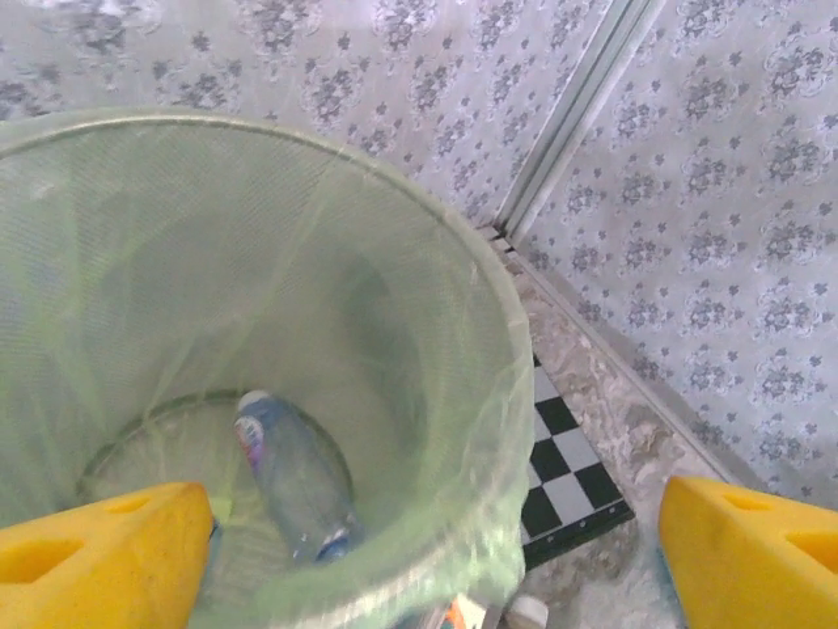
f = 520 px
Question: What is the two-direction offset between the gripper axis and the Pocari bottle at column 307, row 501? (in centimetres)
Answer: Left by 9.9 centimetres, down by 24.0 centimetres.

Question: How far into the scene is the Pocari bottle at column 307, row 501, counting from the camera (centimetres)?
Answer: 41.0 centimetres.

